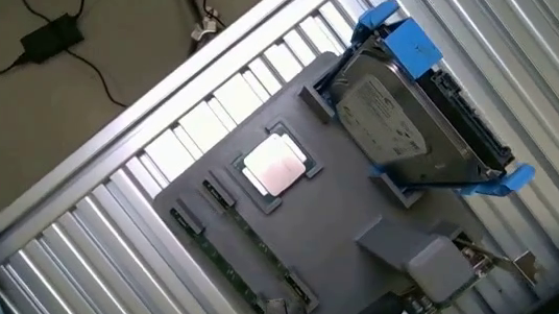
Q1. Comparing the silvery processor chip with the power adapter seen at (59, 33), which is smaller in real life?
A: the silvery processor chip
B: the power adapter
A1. A

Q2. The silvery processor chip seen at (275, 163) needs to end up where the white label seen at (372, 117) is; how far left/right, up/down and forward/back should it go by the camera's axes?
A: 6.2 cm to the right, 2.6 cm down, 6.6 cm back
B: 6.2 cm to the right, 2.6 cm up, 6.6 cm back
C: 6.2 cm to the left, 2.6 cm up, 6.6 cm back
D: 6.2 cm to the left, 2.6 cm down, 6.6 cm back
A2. B

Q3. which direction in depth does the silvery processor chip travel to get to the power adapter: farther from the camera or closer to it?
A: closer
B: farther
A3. B

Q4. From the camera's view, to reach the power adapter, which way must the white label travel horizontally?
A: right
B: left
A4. B

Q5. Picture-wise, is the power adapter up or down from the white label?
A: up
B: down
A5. A

